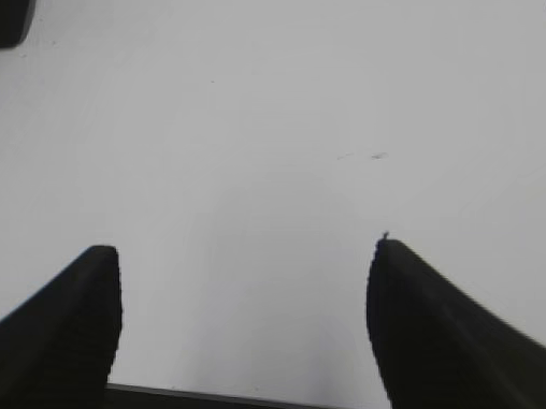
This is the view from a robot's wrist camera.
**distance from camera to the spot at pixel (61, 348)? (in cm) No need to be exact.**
9

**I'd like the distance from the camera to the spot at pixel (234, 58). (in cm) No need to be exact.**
41

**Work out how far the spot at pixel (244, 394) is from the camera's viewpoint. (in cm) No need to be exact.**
29

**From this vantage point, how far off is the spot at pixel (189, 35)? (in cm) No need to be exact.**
42

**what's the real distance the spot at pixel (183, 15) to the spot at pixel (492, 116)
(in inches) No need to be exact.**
10

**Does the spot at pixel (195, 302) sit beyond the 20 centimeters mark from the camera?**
Yes.

